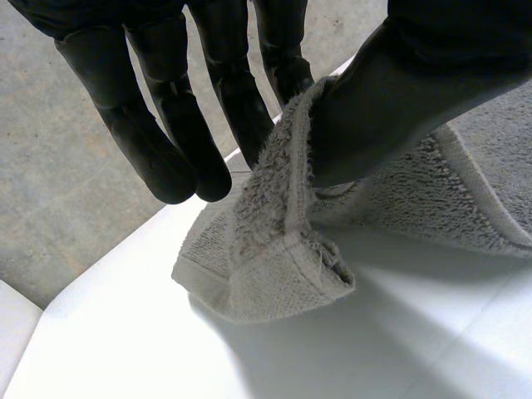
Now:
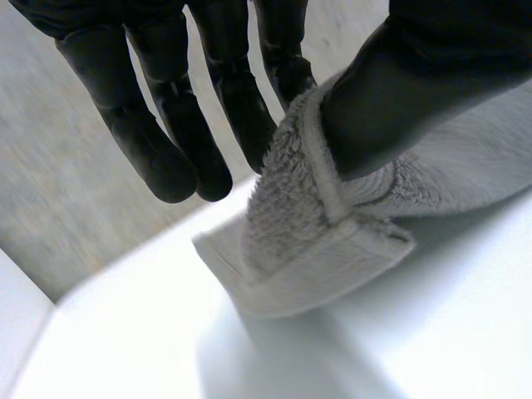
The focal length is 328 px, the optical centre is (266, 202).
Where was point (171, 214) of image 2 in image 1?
[147, 209]
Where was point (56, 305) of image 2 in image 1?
[44, 311]
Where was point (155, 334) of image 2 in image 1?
[129, 323]
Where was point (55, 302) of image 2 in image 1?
[43, 309]
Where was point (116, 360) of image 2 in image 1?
[94, 352]
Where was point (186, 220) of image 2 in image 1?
[162, 213]
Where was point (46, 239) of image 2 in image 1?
[25, 248]
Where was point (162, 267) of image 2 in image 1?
[138, 261]
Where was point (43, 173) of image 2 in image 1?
[11, 183]
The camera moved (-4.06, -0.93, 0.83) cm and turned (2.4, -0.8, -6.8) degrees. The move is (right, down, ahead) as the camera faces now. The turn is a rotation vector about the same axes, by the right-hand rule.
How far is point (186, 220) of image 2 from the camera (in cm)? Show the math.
Same point in image 1: (162, 213)
Lens distortion: small
Without the rotation = (162, 213) rotated by (-2.4, 0.8, 6.8) degrees = (165, 215)
Disparity in x = 165 - 186 = -21 px
Pixels from centre = 165 - 266 = -101 px
Depth = (focal length · move right - pixels from centre · move ahead) / disparity = (328 · (-4.06) - (-101) · 0.83) / (-21) = (-1331.68 - (-83.83)) / (-21) = -1247.85 / (-21) = 59.4 cm
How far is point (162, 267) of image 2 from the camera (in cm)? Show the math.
Same point in image 1: (138, 261)
Lens distortion: small
Without the rotation = (138, 261) rotated by (-2.4, 0.8, 6.8) degrees = (135, 260)
Disparity in x = 135 - 162 = -27 px
Pixels from centre = 135 - 266 = -131 px
Depth = (focal length · move right - pixels from centre · move ahead) / disparity = (328 · (-4.06) - (-131) · 0.83) / (-27) = (-1331.68 - (-108.73)) / (-27) = -1222.95 / (-27) = 45.3 cm
